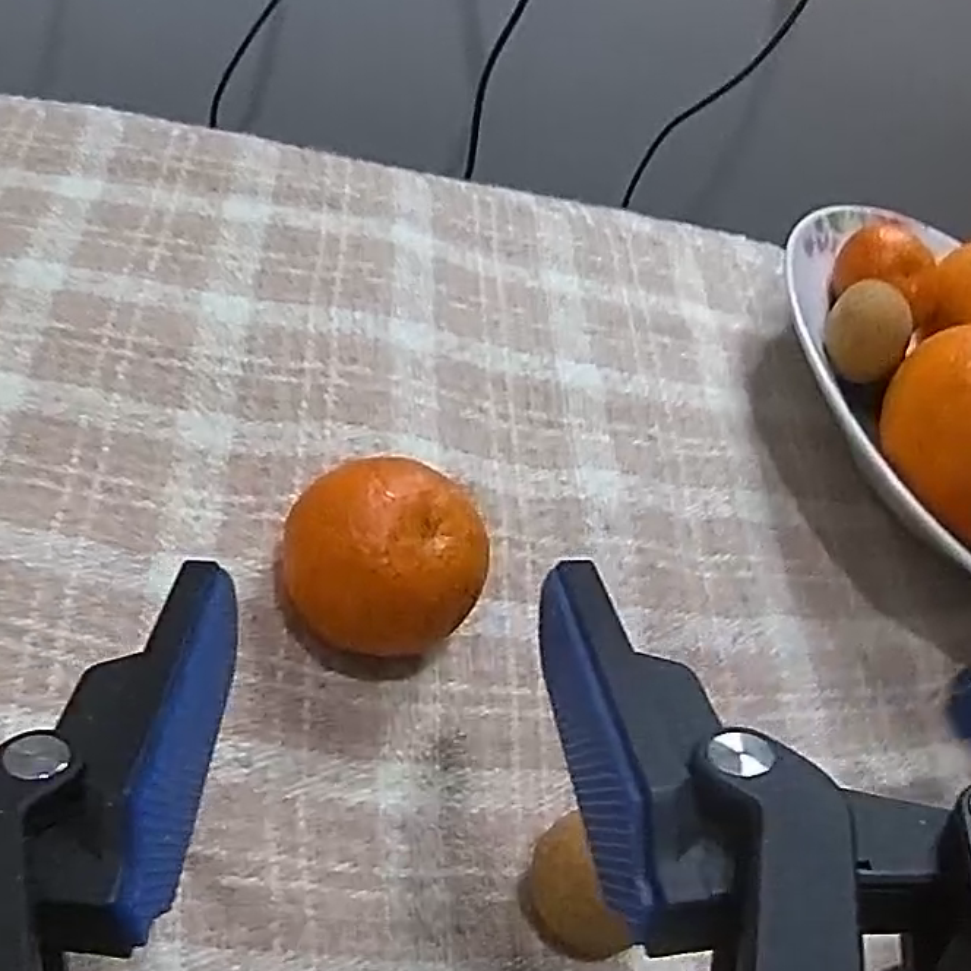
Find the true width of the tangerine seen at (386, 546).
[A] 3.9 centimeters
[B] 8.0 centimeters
[A] 3.9 centimeters
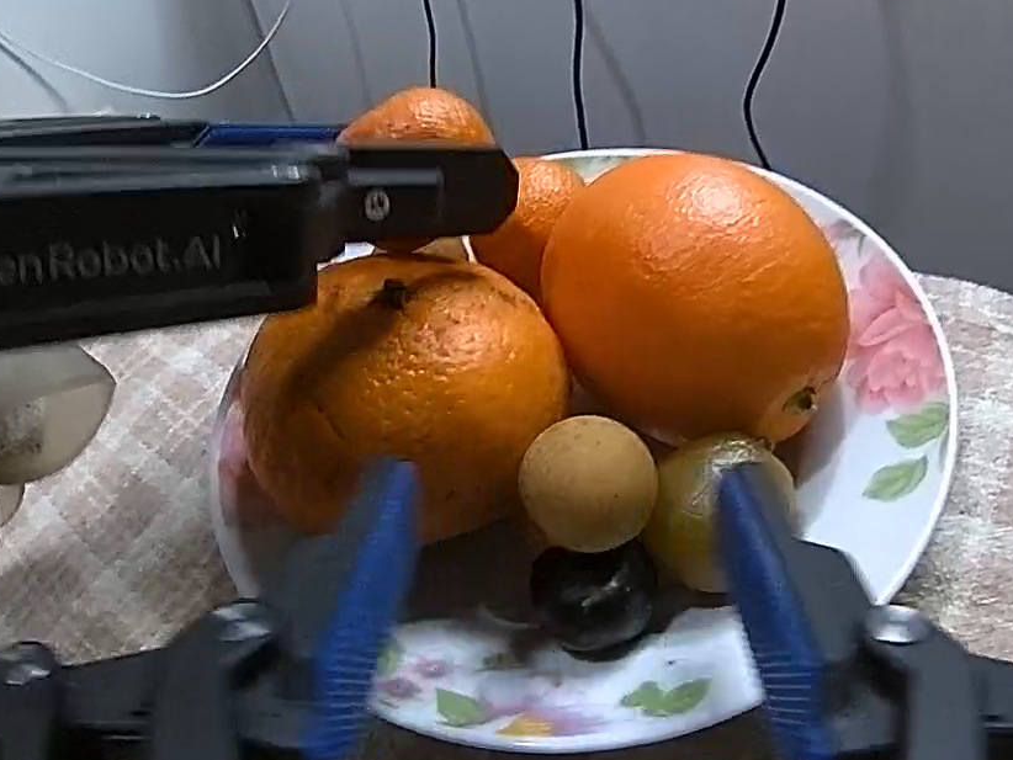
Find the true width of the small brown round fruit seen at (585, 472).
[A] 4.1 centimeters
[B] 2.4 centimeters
[B] 2.4 centimeters
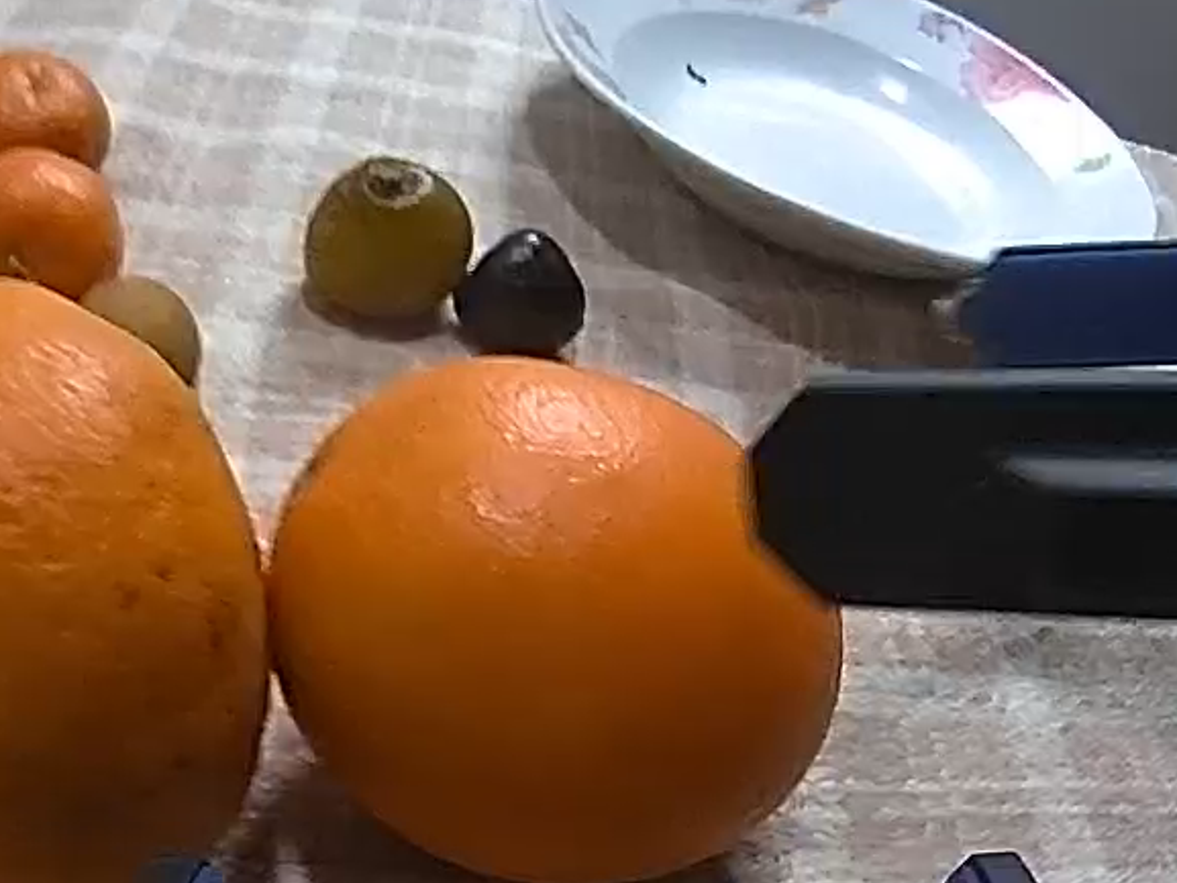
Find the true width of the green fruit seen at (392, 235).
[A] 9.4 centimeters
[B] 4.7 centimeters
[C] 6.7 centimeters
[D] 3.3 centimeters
[D] 3.3 centimeters
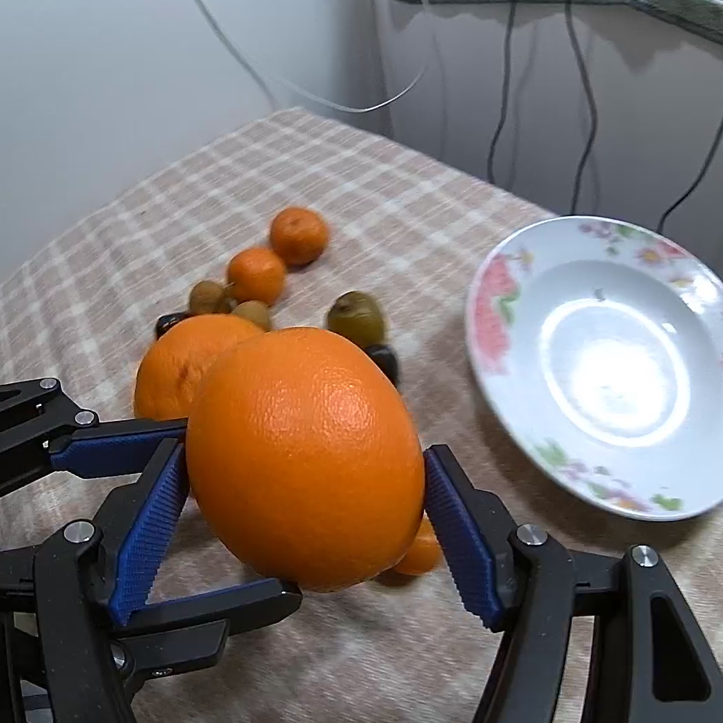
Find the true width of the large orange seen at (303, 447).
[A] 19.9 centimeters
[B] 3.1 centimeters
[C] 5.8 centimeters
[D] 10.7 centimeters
[C] 5.8 centimeters
